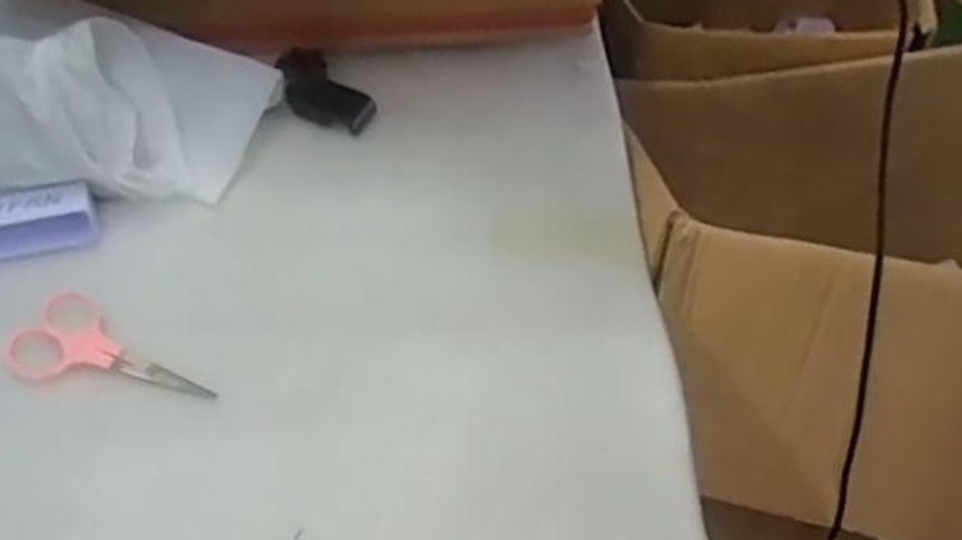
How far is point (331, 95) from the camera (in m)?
0.559
